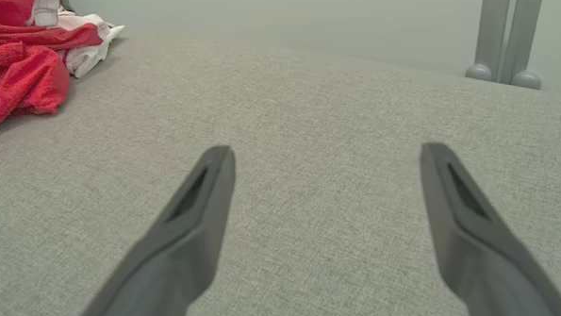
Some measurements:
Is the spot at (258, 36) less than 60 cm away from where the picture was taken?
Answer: Nope.
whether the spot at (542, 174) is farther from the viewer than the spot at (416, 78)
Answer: Nope.
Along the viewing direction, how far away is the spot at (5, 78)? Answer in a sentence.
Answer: It's 40.3 cm away.
